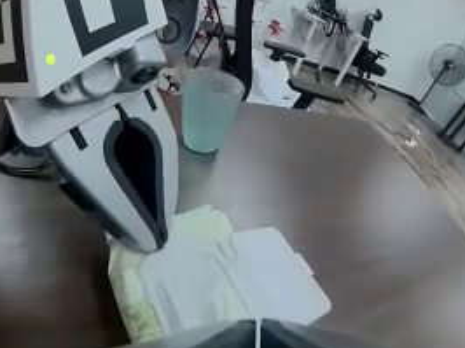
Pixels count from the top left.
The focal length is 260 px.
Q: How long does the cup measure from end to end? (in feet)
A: Roughly 0.4 feet
